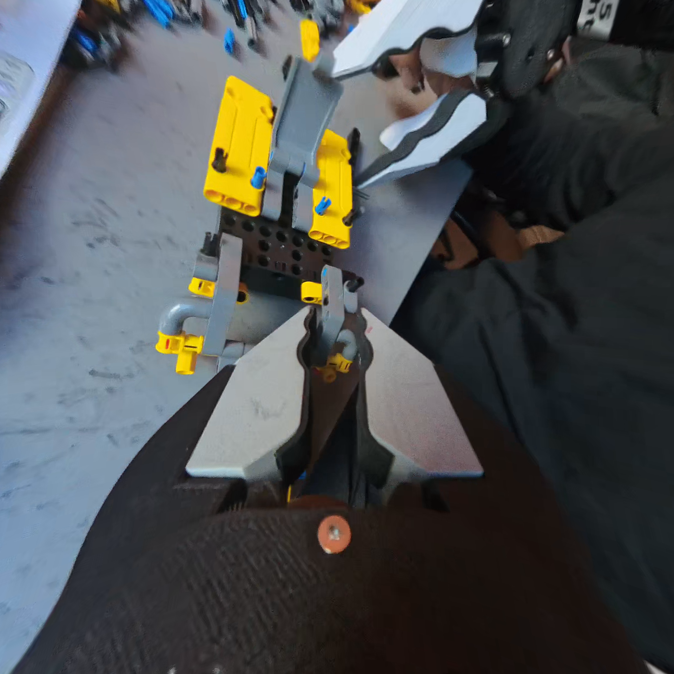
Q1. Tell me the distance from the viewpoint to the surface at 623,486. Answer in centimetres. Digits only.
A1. 17.6

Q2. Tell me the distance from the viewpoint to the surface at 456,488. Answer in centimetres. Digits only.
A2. 6.1

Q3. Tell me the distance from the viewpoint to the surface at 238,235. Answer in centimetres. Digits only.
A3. 12.4

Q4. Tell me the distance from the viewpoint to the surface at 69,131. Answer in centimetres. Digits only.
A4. 12.1

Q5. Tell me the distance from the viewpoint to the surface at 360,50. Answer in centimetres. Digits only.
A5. 14.6

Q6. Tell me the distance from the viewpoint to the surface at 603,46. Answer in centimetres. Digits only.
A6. 80.1

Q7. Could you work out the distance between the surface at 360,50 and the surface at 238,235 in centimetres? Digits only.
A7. 11.9

